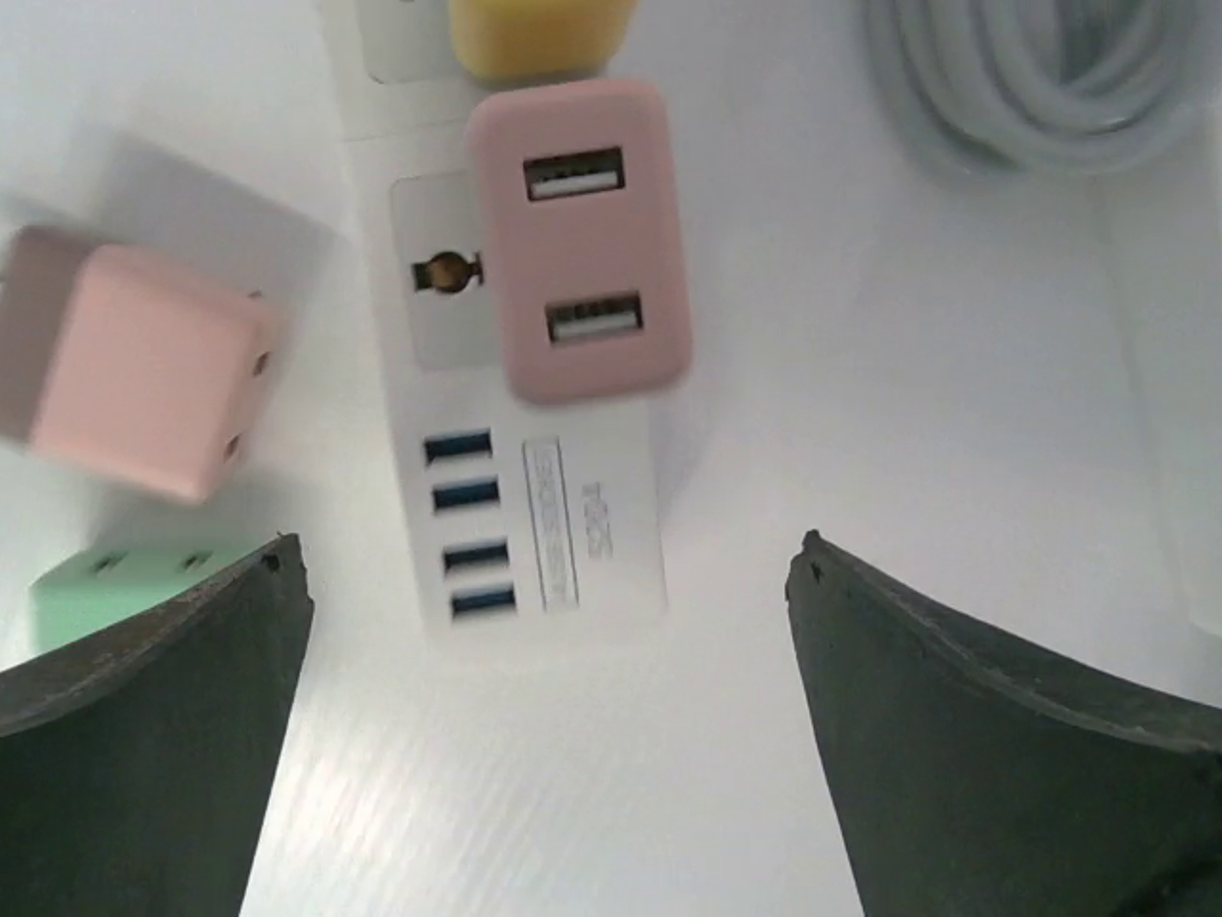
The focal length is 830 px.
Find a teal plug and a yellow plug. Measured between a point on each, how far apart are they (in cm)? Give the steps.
Teal plug: pixel (104, 583), depth ≈ 16.5 cm
Yellow plug: pixel (520, 39), depth ≈ 11.5 cm
Difference across the image ≈ 12.0 cm
Depth difference = 16.5 - 11.5 = 5.0 cm
Total distance = √(difference across the image² + depth difference²) = √(12.0² + 5.0²) = 13.0 cm
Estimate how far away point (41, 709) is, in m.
0.075
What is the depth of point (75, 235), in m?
0.170
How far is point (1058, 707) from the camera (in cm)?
7.6
